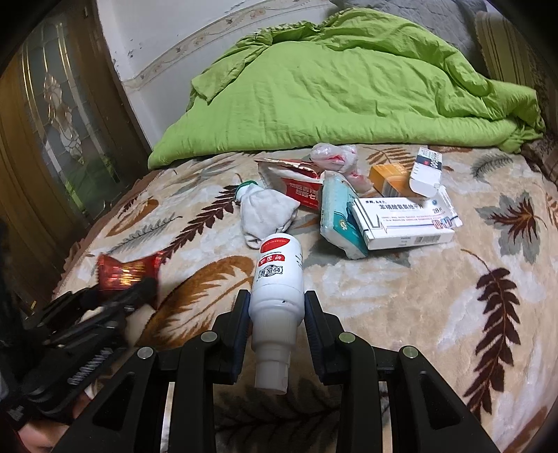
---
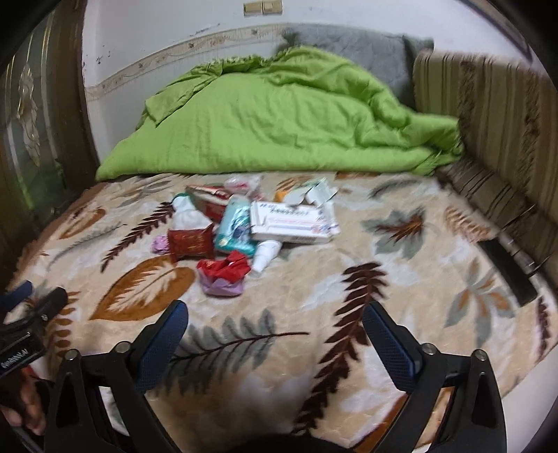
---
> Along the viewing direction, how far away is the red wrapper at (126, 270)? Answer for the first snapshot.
Roughly 145 millimetres from the viewpoint.
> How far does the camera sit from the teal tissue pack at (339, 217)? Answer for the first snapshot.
177 millimetres.
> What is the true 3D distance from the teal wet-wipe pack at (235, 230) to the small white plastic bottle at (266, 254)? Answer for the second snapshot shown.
53 millimetres or so.
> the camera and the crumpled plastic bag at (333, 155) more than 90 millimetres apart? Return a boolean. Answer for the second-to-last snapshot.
true
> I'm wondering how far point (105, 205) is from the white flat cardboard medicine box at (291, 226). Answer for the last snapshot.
~526 millimetres
